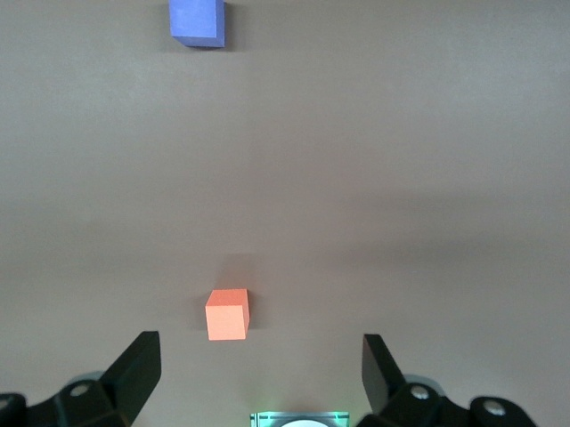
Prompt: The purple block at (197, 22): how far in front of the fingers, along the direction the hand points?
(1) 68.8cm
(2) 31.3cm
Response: 2

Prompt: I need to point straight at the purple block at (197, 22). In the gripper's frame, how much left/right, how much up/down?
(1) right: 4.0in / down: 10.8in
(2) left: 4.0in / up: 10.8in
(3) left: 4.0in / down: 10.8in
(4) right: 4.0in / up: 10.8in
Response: 2

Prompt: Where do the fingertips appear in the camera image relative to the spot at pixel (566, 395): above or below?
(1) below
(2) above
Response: 2

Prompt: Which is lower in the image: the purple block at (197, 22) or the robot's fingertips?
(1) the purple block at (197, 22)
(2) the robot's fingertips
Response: 2

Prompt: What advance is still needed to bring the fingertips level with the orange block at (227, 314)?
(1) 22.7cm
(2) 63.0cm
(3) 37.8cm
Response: 3

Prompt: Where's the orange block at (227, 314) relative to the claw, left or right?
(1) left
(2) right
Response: 1

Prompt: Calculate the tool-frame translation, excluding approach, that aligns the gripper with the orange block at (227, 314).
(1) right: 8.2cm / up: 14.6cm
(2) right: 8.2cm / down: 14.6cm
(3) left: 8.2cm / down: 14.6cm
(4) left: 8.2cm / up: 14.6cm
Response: 3

